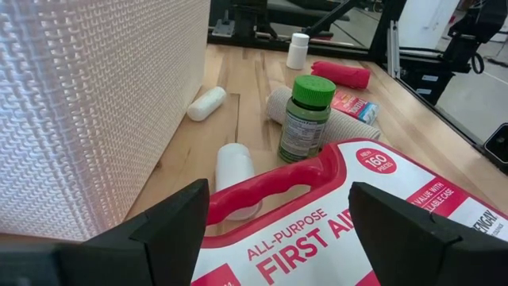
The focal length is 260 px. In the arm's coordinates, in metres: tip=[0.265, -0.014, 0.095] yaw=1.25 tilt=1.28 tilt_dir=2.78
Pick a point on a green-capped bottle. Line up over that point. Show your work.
Green-capped bottle: at (307, 107)
Where the gripper would land: below the picture
Offset right in the picture ≈ 0.060 m
Offset up in the picture ≈ 0.209 m
Picture right, in the arm's axes = (cos(yaw), sin(yaw)) = (cos(1.25), sin(1.25)) = (0.315, 0.949)
Picture up, in the arm's axes = (-sin(yaw), cos(yaw)) = (-0.949, 0.315)
Move = offset right × picture right + offset up × picture up = 0.060 × (0.315, 0.949) + 0.209 × (-0.949, 0.315) = (-0.179, 0.123) m
Target = tip + move = (0.265, -0.014) + (-0.179, 0.123) = (0.086, 0.109) m
Distance to move = √((-0.179)² + 0.123²) = 0.217 m
Lined up already (within 0.02 m)? 0.217 ≥ 0.02, so no
